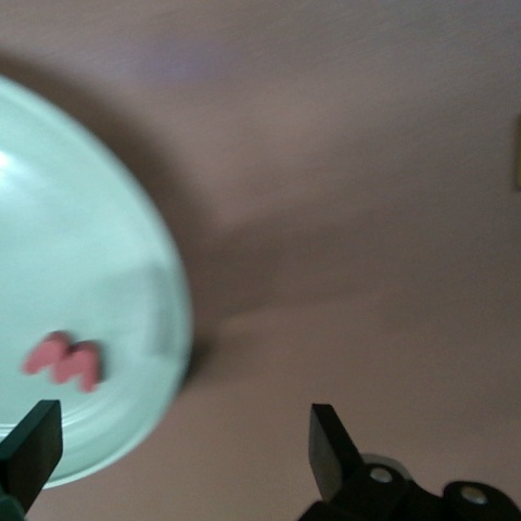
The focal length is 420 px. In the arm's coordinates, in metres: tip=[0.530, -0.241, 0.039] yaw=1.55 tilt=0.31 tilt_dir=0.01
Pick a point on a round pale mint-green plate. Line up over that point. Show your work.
Round pale mint-green plate: pixel (11, 232)
Going straight down, the gripper lands at: (191, 355)
Error right in the image ≈ -0.071 m
Error up in the image ≈ 0.068 m
Image right, in the arm's axes = (cos(yaw), sin(yaw)) = (cos(1.55), sin(1.55)) = (0.021, 1.000)
Image up, in the arm's axes = (-sin(yaw), cos(yaw)) = (-1.000, 0.021)
Move = error right × image right + error up × image up = -0.071 × (0.021, 1.000) + 0.068 × (-1.000, 0.021) = (-0.069, -0.070) m
New position = tip + move = (0.530, -0.241) + (-0.069, -0.070) = (0.461, -0.311) m
Length of the move = √((-0.069)² + (-0.070)²) = 0.098 m
Lined up already (within 0.02 m)? 0.098 ≥ 0.02, so no
